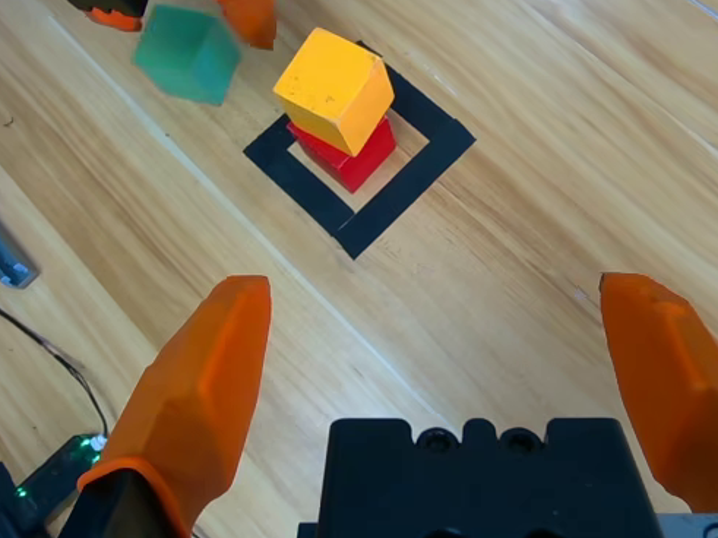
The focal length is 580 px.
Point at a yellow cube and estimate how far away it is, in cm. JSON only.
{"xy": [334, 89], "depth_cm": 27.0}
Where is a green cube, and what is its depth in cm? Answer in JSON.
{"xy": [187, 53], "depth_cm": 32.9}
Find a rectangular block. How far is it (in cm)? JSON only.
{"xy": [350, 170], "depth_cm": 32.1}
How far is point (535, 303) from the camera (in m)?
0.32
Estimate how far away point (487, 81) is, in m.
0.35
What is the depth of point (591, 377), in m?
0.31
